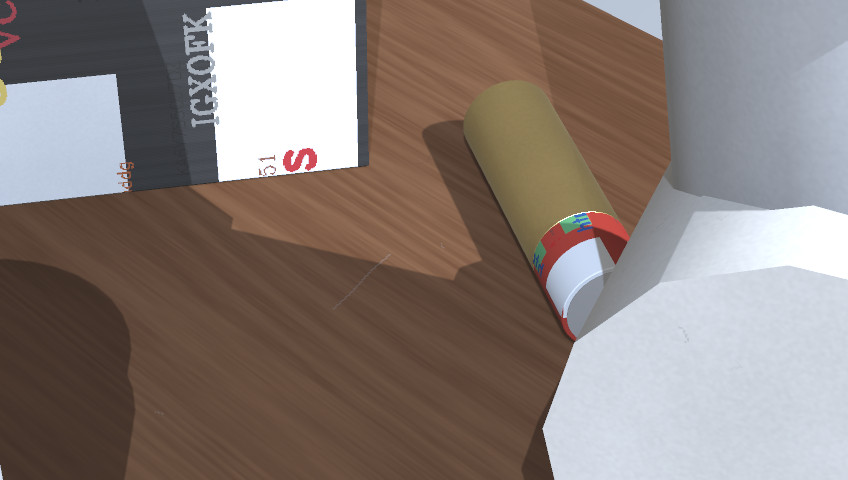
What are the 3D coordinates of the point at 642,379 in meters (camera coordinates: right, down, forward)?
(0.025, 0.016, 0.229)

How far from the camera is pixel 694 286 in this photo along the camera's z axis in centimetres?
21.8

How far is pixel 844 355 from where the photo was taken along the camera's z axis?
0.215 meters

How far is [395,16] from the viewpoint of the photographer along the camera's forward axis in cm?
50.8

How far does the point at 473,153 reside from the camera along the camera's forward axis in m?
0.449

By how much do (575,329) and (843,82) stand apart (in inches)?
7.78

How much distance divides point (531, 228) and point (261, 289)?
59 millimetres

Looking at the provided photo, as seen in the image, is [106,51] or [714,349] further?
[106,51]

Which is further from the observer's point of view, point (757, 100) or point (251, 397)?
point (251, 397)

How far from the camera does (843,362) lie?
216mm

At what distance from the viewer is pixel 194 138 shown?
0.442 metres

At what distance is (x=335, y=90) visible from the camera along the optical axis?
441 millimetres

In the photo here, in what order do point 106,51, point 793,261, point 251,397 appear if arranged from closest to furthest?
point 793,261 < point 251,397 < point 106,51

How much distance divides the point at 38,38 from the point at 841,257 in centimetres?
24.7

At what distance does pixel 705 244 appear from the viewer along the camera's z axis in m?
0.222

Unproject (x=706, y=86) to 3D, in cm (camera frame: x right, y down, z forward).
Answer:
(3.2, -1.7, 22.2)
